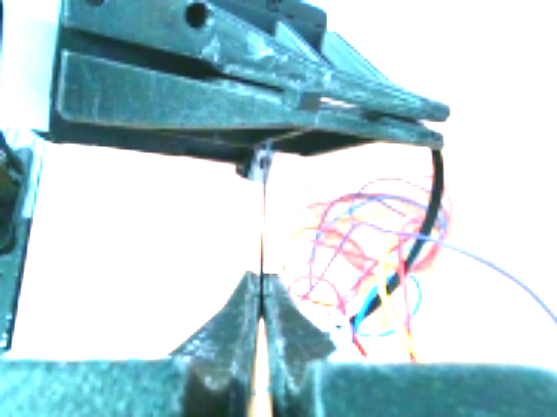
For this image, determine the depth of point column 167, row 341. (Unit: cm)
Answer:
32.1 cm
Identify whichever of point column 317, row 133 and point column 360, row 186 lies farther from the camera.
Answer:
point column 360, row 186
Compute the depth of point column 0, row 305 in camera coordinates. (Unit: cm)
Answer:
38.0 cm
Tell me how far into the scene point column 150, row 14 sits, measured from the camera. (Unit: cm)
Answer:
13.3 cm
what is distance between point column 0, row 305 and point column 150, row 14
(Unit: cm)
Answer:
34.7 cm
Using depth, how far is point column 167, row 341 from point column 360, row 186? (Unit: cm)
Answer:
20.9 cm
